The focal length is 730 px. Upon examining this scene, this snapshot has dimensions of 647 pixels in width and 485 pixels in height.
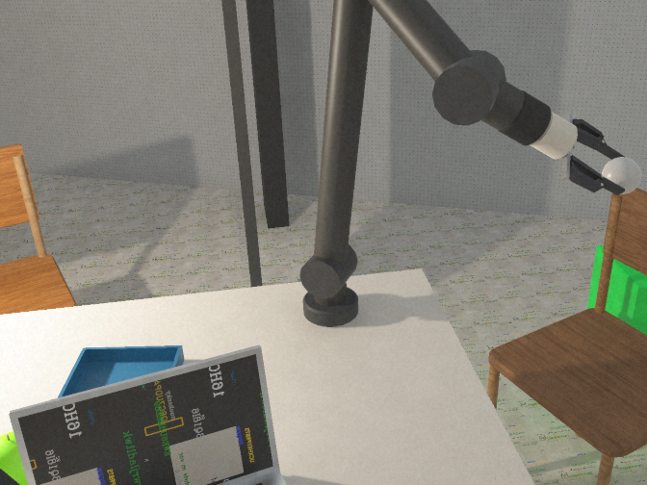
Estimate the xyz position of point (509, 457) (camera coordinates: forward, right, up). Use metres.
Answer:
(1.094, 0.279, -0.322)

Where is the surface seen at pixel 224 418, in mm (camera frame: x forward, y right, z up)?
(1025, -137, -245)

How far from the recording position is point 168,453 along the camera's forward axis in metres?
1.008

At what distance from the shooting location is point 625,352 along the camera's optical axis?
188.8cm

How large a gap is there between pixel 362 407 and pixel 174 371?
1.180 feet

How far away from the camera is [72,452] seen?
959mm

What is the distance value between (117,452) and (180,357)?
0.342 m

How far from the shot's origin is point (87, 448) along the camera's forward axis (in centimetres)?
96.5

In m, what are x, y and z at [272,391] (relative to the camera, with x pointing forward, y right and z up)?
(1.254, -0.086, -0.254)

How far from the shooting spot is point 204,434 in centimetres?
102.0

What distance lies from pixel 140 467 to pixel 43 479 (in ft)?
0.397

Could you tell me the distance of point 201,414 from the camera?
101.1 cm

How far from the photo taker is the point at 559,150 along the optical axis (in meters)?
1.049

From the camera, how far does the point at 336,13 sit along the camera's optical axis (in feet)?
3.758

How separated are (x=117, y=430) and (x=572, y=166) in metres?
0.725

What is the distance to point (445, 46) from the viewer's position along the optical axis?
3.314 feet
